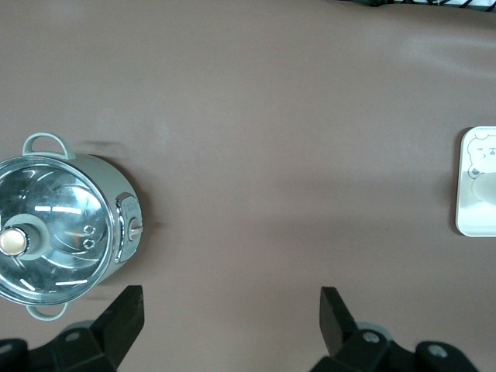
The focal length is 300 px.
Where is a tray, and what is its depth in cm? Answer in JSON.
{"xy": [474, 182], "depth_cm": 59.8}
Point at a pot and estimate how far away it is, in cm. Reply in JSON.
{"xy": [66, 225], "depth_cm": 53.9}
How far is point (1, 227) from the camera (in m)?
0.472
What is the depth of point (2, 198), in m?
0.469
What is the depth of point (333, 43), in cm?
57.6
